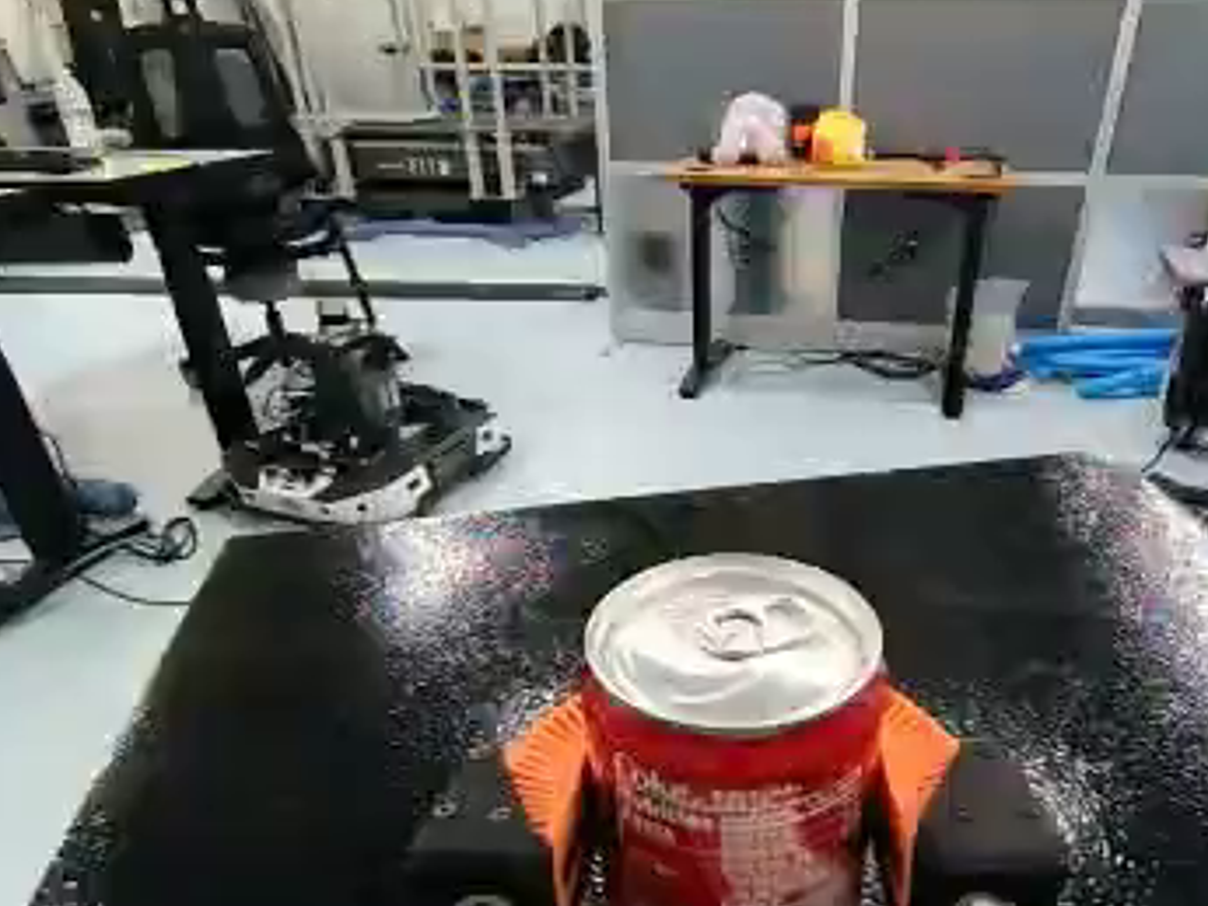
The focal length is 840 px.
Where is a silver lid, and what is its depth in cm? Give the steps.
Position in the image: (737, 645)
Edge pixels: (586, 643), (880, 643)
Apparent size = 880 - 586 = 294 px
Real size: about 5.5 cm
Depth = focal length * real size / apparent size = 840 * 5.5 / 294 = 15.7 cm
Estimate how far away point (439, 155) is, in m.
5.12
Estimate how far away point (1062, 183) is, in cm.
284.4
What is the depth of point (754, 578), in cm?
17.3
